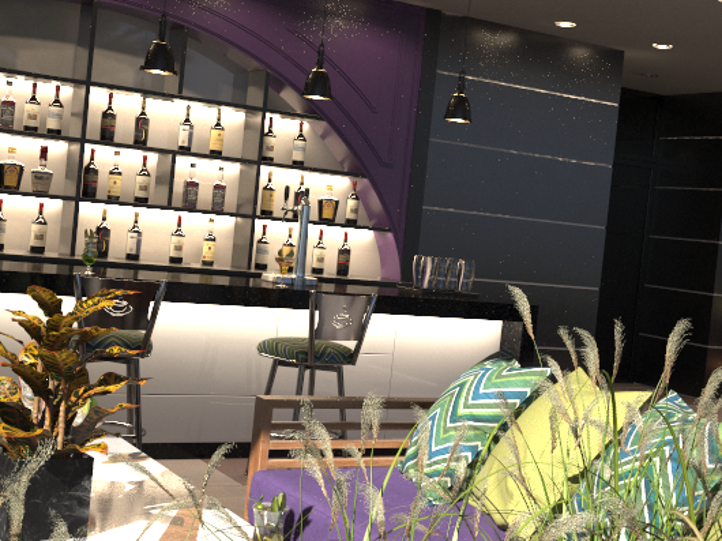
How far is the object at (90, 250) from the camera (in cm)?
565.8
